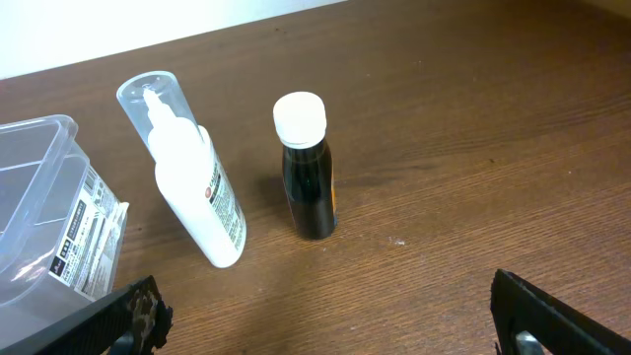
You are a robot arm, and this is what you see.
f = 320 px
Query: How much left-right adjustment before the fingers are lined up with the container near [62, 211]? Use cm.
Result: 16.8 cm left
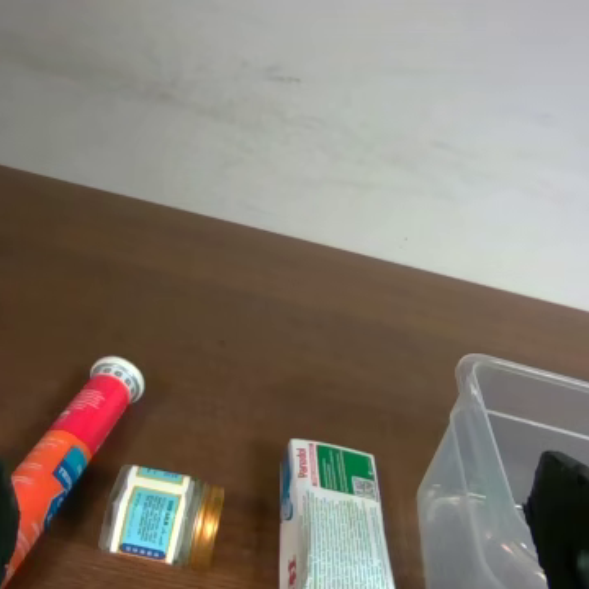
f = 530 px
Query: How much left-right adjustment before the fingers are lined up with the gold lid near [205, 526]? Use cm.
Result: 3.2 cm left
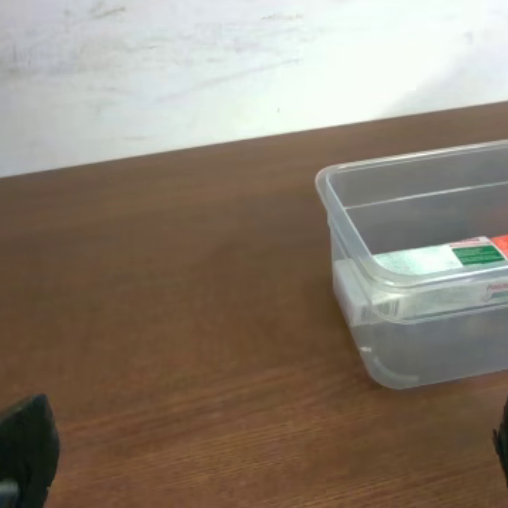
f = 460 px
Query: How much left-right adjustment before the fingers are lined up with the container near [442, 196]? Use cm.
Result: 12.0 cm right
